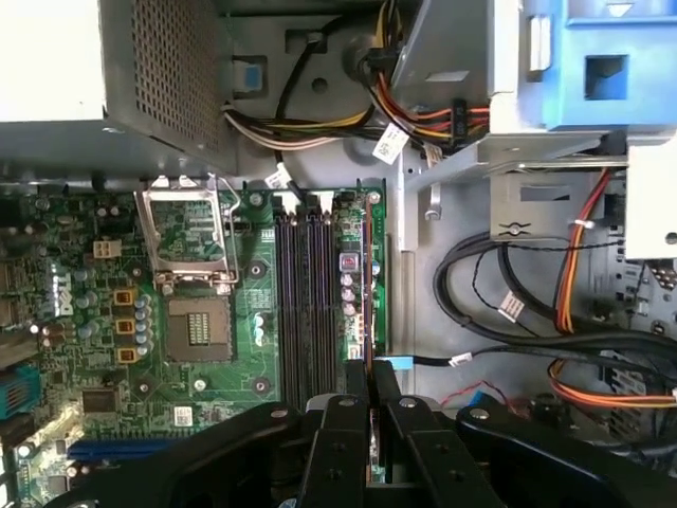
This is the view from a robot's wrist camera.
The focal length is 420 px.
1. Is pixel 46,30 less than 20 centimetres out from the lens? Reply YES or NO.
YES.
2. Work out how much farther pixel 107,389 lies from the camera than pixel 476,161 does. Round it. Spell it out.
Fourteen centimetres.
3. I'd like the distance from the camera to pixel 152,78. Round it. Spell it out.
Fourteen centimetres.
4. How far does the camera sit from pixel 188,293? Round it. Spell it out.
Twenty-six centimetres.
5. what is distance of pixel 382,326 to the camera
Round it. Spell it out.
Twenty-six centimetres.
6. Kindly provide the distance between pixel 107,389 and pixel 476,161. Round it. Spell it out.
Twenty-six centimetres.
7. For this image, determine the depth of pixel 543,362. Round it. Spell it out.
Twenty-eight centimetres.
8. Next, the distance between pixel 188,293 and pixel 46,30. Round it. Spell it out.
Seventeen centimetres.
